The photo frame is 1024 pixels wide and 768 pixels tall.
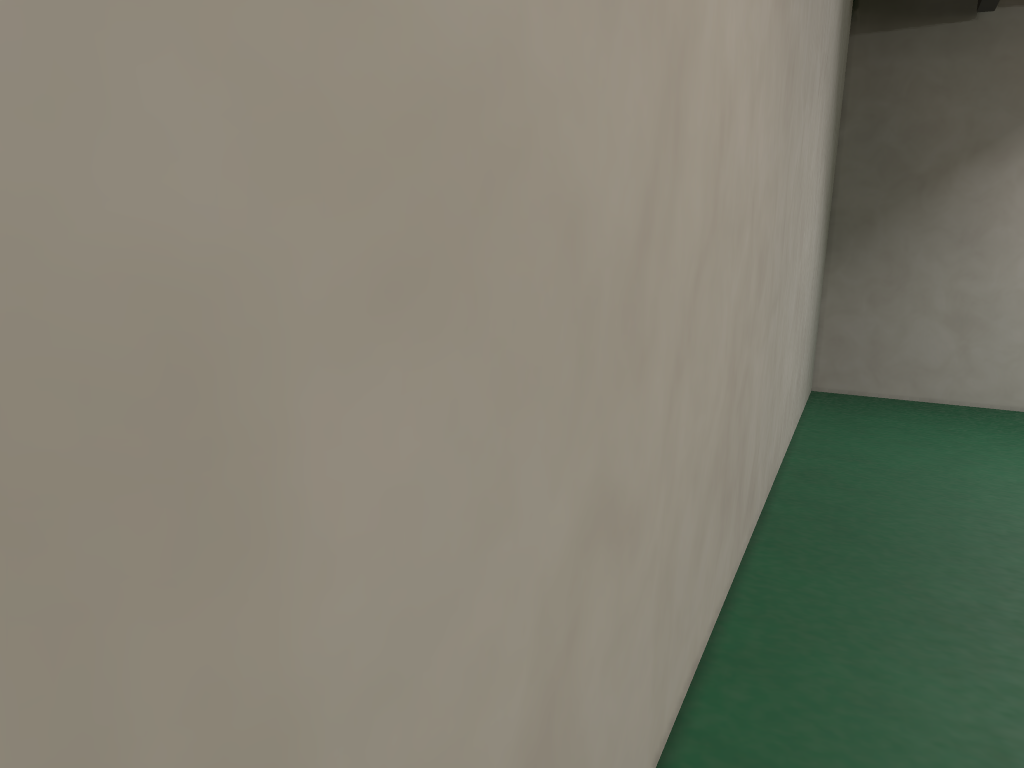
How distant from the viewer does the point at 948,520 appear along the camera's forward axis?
3.57m

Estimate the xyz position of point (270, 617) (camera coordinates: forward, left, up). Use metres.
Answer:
(0.384, 0.117, -0.113)

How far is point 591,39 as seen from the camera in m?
0.73

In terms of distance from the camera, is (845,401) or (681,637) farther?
(845,401)

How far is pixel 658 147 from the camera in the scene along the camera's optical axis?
102.3 cm

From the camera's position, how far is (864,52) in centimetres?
874.9

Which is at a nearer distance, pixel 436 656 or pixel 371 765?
pixel 371 765

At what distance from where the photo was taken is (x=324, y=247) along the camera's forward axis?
1.291ft

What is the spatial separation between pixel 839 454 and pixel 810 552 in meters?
2.37

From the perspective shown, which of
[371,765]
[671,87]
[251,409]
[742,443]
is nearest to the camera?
[251,409]

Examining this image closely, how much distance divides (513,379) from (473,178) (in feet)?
0.57

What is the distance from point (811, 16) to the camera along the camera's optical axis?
3.25 metres

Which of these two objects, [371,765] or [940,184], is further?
[940,184]

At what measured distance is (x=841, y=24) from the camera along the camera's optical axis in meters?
6.34

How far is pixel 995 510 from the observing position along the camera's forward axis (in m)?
3.82

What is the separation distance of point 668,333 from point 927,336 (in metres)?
8.70

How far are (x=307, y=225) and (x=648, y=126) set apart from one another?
2.245 ft

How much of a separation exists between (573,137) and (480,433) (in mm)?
299

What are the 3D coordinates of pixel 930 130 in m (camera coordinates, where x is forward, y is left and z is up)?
(8.564, -4.531, 2.745)

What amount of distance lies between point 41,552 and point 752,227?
6.683ft

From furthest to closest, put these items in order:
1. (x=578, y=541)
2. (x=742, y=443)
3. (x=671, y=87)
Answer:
(x=742, y=443) → (x=671, y=87) → (x=578, y=541)

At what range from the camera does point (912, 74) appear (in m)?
8.59

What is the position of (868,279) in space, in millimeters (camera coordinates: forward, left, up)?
(8911, -4017, 1177)
